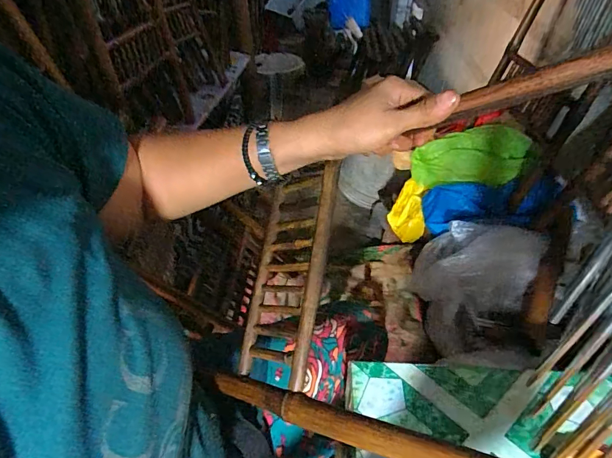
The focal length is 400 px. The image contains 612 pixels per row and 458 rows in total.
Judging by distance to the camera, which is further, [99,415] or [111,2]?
[111,2]

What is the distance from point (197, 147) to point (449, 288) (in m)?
0.47

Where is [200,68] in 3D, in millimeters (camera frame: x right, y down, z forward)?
(-335, -512, 1269)

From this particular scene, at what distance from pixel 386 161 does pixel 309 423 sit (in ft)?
3.58

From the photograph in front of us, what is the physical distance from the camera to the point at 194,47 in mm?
1219

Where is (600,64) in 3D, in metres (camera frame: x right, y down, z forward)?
(0.184, -0.103, 0.249)

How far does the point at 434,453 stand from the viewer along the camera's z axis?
252 millimetres

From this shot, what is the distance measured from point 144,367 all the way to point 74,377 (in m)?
0.05

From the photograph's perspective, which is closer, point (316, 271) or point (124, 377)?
point (124, 377)

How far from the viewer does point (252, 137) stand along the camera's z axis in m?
0.36

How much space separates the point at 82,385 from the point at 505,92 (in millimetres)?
329

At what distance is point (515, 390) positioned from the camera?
41.5cm

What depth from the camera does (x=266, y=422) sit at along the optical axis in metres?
0.47

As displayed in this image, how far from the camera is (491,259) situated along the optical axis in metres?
0.63

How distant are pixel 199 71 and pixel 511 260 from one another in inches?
41.89

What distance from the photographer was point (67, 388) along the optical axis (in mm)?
200

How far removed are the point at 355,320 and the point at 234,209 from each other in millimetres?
486

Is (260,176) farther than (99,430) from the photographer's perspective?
Yes

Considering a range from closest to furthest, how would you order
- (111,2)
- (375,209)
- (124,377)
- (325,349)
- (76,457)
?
1. (76,457)
2. (124,377)
3. (325,349)
4. (111,2)
5. (375,209)

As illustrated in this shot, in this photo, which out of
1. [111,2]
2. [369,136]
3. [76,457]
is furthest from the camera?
[111,2]

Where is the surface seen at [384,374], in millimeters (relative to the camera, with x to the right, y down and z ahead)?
(86, 158, 431)

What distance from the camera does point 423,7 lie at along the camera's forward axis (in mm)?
1972

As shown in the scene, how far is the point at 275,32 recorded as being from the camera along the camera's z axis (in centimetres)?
249.7
